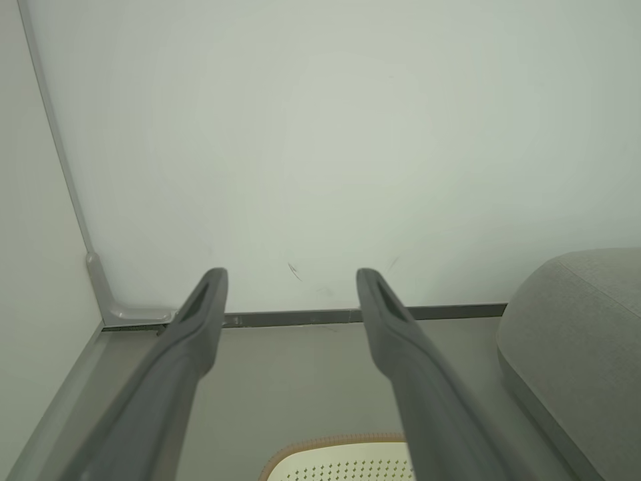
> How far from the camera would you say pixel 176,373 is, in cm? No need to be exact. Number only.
7
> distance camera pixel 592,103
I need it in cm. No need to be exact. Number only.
76
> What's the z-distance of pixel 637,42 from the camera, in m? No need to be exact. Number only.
0.71
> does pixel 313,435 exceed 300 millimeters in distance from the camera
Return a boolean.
true
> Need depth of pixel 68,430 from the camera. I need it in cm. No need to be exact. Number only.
61
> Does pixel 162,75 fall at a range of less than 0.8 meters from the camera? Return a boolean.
true
